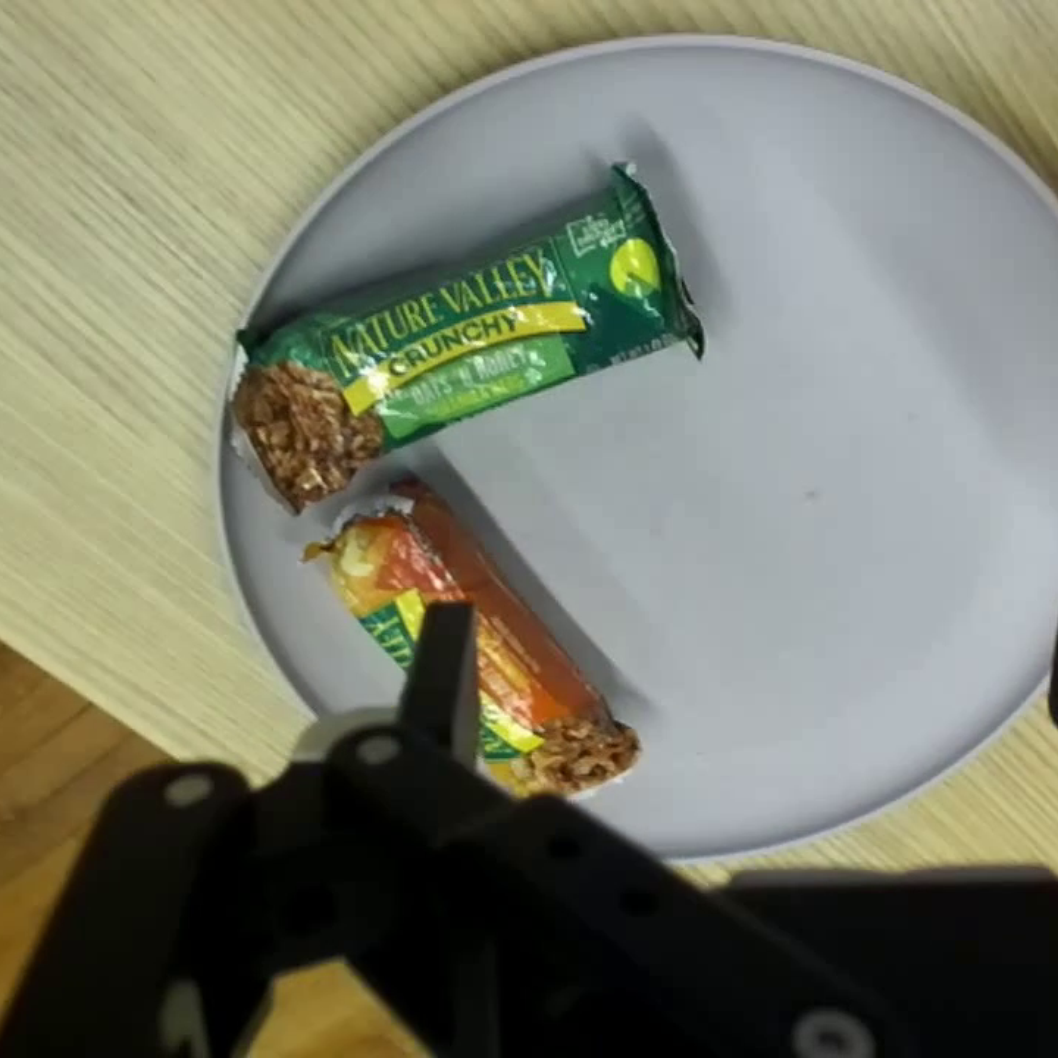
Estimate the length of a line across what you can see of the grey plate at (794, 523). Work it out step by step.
Real size ~ 18.2 cm
Opposite edges: (506, 572), (1036, 180)
Size in the image = sqrt((1036 - 506)**2 + (572 - 180)**2) = 659 px
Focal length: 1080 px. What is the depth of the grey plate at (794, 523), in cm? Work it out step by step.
Depth = focal length * real size / size in the image = 1080 * 18.2 / 659 = 29.8 cm
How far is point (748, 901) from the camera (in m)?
0.10
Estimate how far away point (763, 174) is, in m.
0.28
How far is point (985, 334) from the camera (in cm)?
29.6
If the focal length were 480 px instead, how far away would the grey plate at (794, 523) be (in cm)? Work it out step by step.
Depth = focal length * real size / size in the image = 480 * 18.2 / 659 = 13.3 cm
